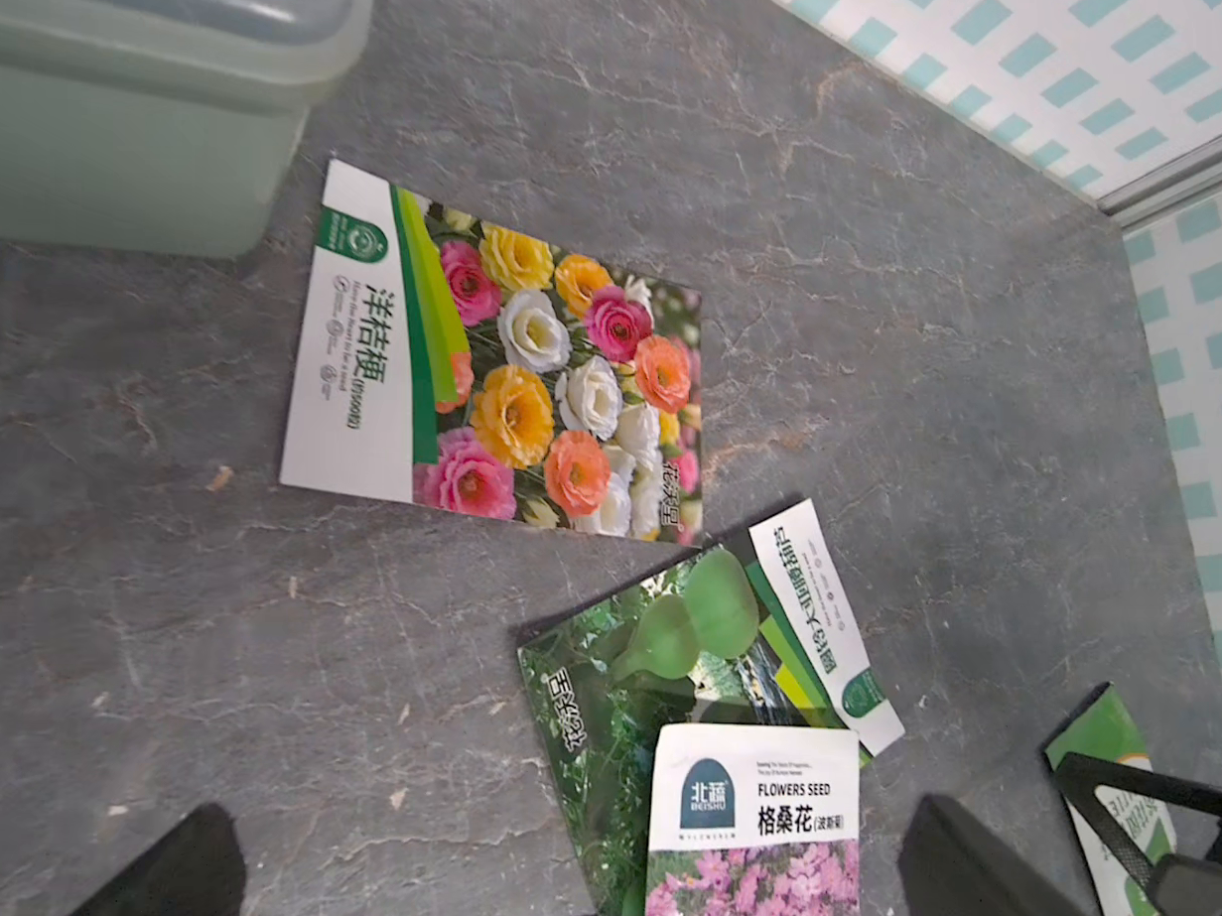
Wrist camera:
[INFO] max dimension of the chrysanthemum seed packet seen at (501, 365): 17.5 cm
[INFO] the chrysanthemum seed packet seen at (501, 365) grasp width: 11.8 cm
